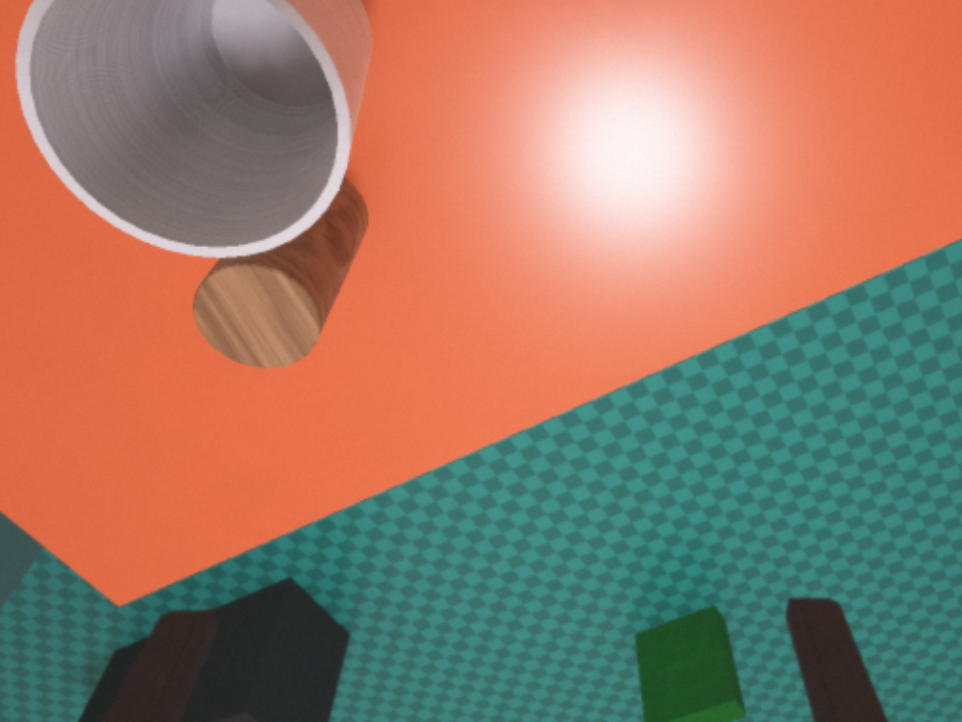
[request] to point at the cup how must the gripper move in left right and up down
I need it in cm. Return JSON. Positive means right and up.
[reply] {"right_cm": -10.4, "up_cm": 4.0}
[request] Want to know: the cylinder or the spot at pixel x=100, y=151, nearer the gripper tips? Return JSON.
[reply] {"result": "cylinder"}
[request] What lateral correction lines the TCP up with the spot at pixel x=203, y=449? I need it in cm. Return JSON. Positive means right.
[reply] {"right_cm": -14.9}
[request] If we only count the gripper's forward direction, how far is the cup from the fingertips? I need it in cm. Return JSON.
[reply] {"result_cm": 15.8}
[request] How far must you still advance to be level with the spot at pixel x=203, y=449? I need it in cm. Return JSON.
[reply] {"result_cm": 17.9}
